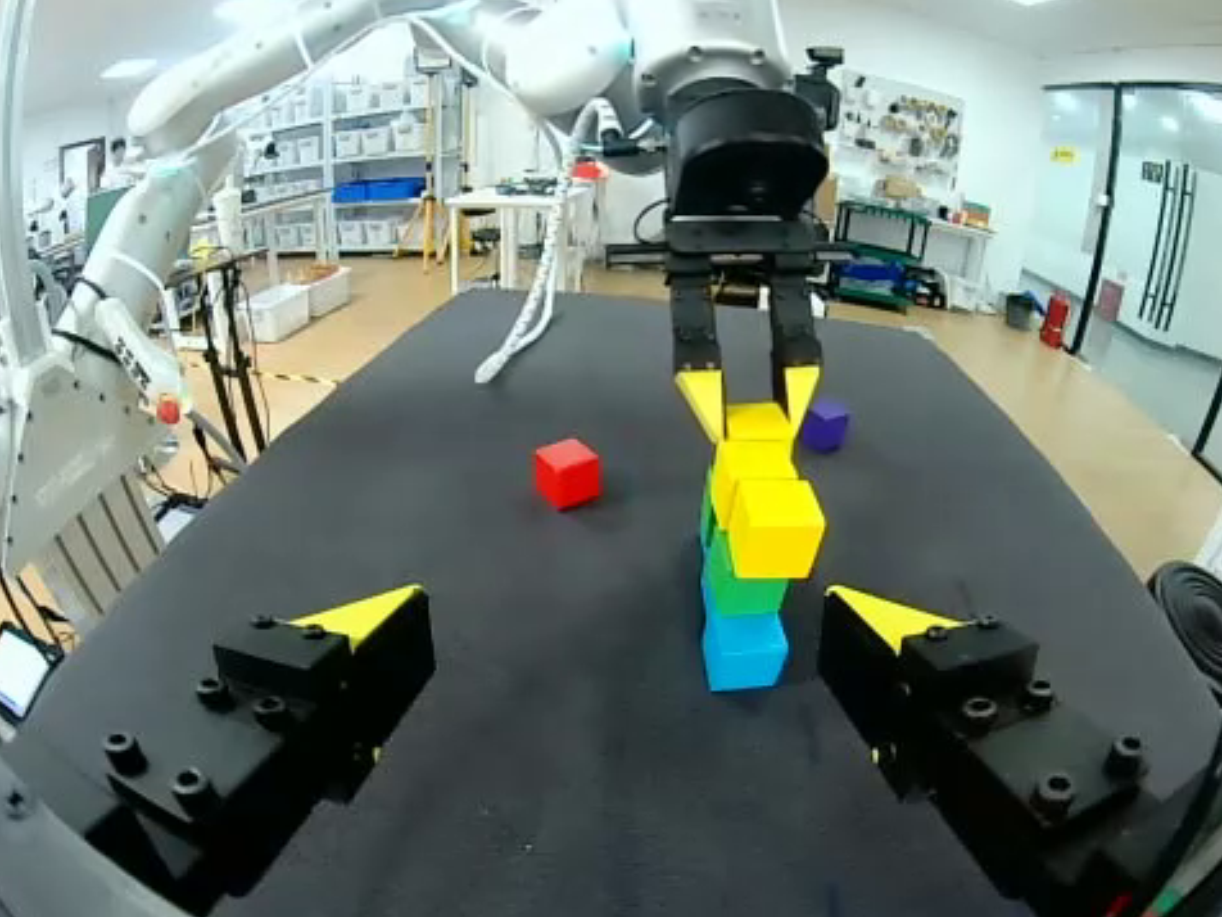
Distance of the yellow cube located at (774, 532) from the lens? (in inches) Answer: 7.7
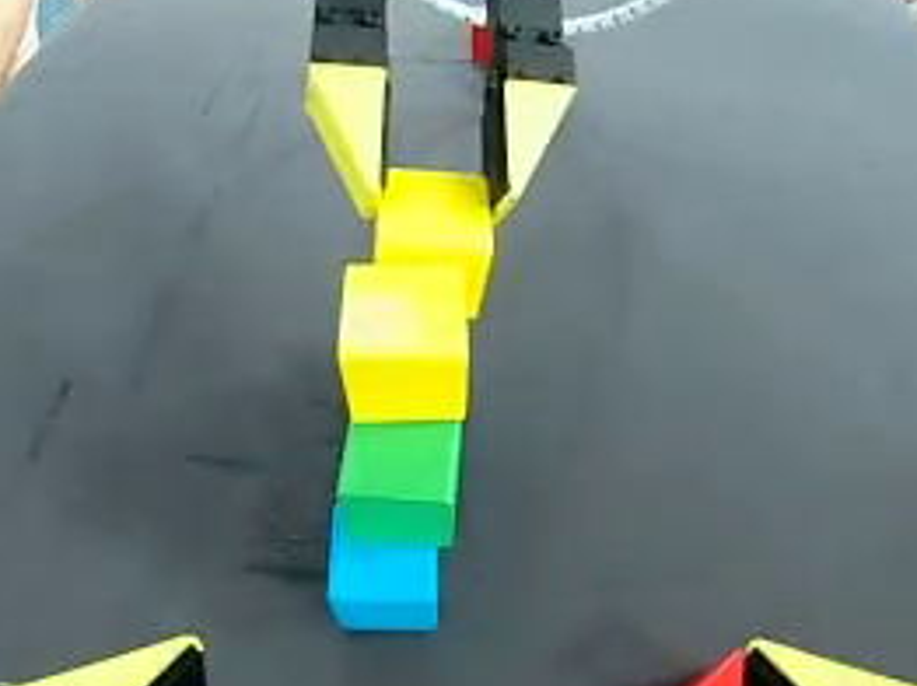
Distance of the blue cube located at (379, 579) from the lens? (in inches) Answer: 7.9
